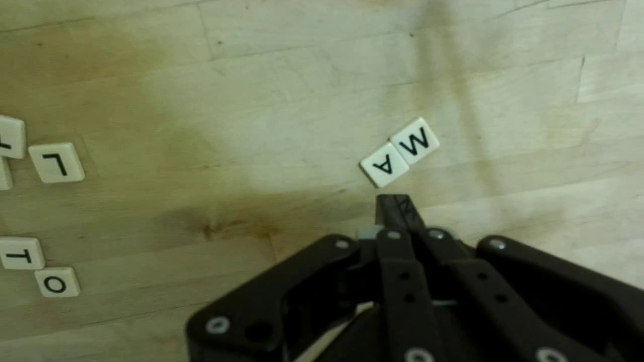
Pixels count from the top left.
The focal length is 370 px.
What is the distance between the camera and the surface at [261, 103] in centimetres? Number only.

17.3

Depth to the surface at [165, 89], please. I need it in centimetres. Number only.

16.7

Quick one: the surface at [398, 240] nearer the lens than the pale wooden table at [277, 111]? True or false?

true

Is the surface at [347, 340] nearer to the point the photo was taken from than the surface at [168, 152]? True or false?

true

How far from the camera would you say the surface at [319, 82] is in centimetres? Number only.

17.0

